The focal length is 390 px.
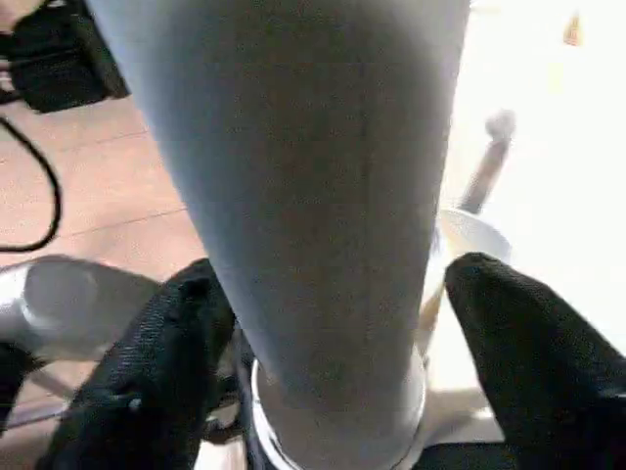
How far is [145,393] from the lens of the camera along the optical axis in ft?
0.187

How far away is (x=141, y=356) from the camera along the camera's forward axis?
0.200 ft

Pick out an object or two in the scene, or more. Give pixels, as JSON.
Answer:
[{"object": "leg", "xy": [314, 195]}]
